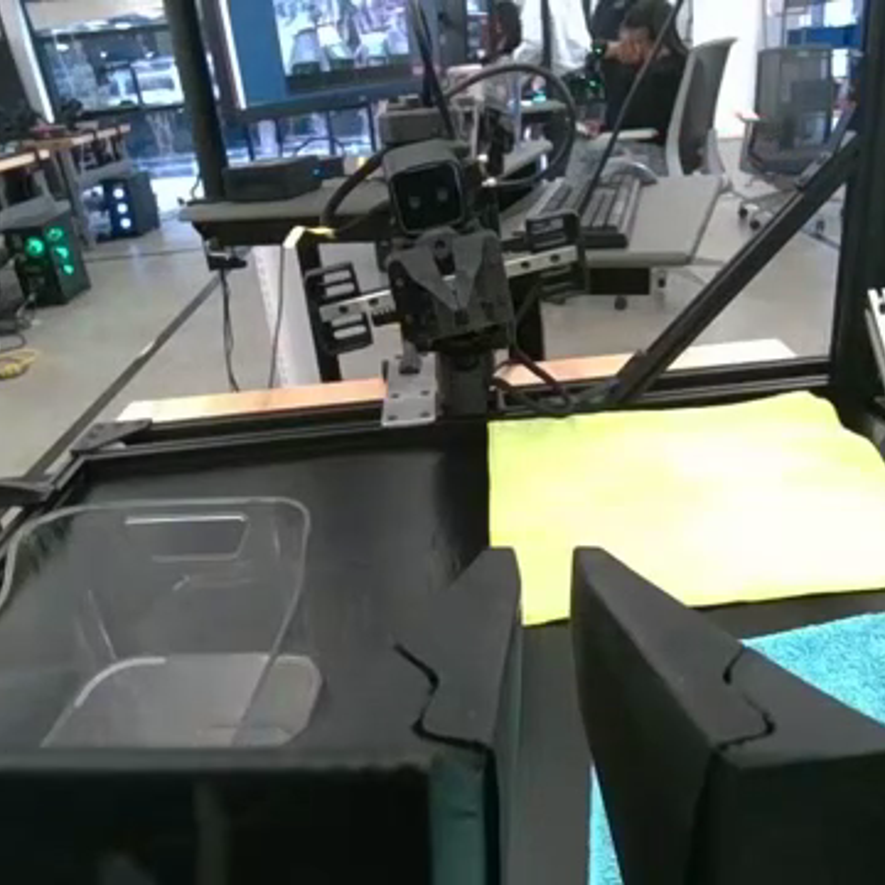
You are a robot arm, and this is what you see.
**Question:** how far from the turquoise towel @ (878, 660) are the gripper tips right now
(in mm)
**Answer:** ~398 mm.

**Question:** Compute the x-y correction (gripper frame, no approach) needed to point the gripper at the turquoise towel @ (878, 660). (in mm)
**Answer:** 210 mm to the right and 201 mm down.

